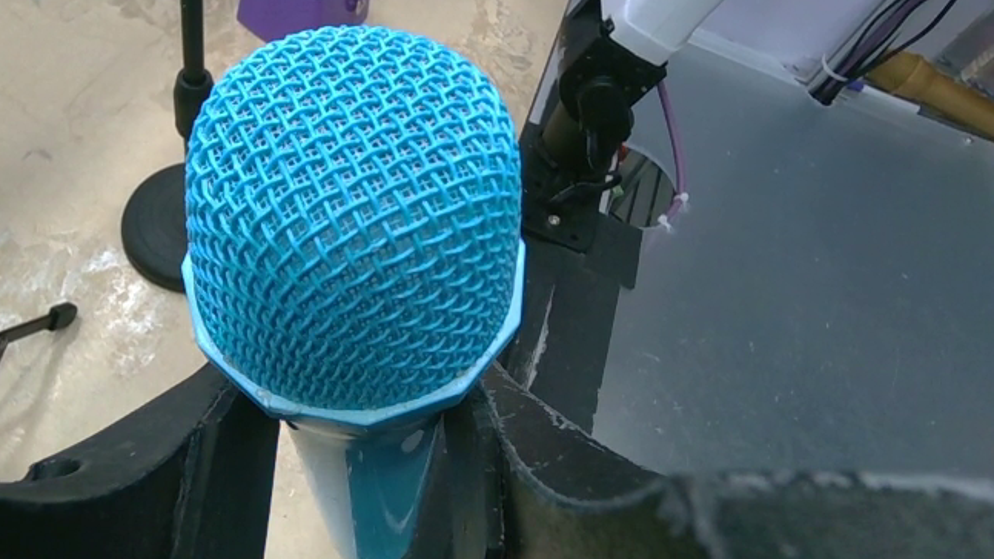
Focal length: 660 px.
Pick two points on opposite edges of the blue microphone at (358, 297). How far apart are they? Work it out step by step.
Real size ≈ 4.5 cm
Endpoints: (188, 291), (520, 303)
Size in the image = sqrt((520 - 188)^2 + (303 - 291)^2) = 332 px
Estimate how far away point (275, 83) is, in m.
0.078
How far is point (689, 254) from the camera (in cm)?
55.8
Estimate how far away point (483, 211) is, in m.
0.080
